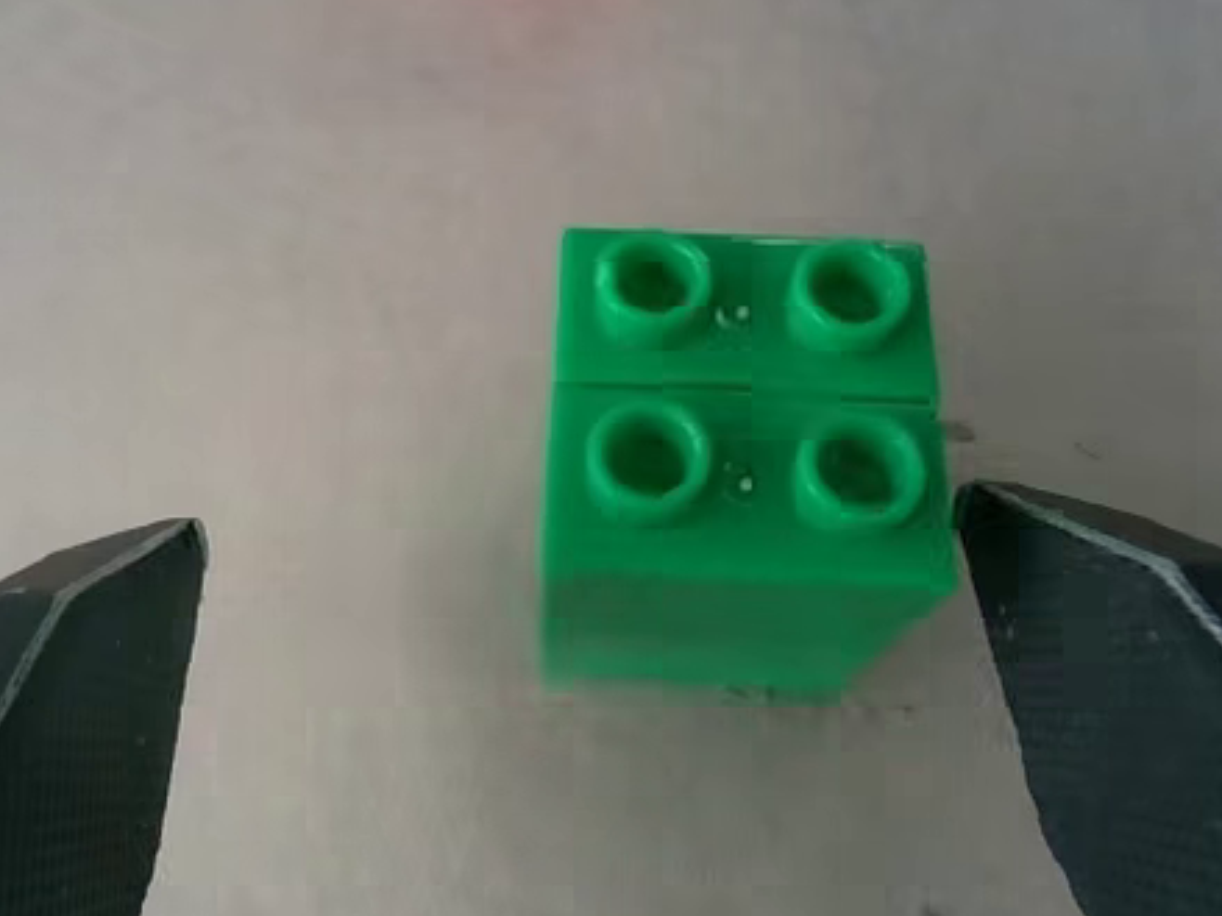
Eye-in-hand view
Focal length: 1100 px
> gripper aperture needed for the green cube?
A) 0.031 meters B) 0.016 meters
A
